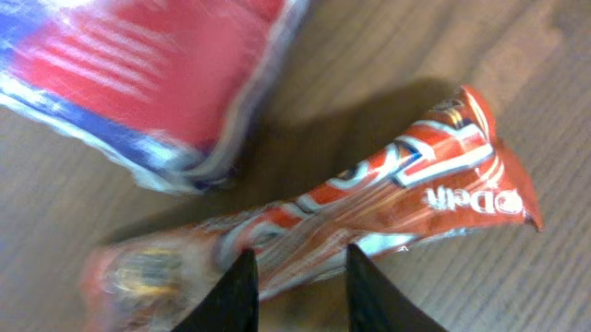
the wrapper at (x=441, y=185) sideways correction: Right by 0.048 metres.
